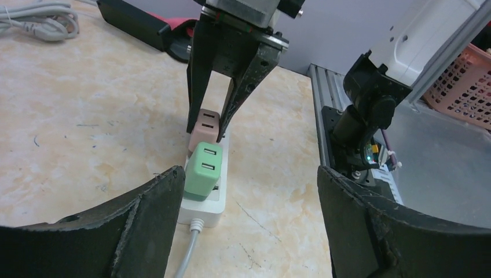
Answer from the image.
Shifting the gripper to the camera's right: is that moving closer to the green plug?
no

In a left-right flipped copy of this image, is the power strip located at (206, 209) to the left or right of the gripper?
right

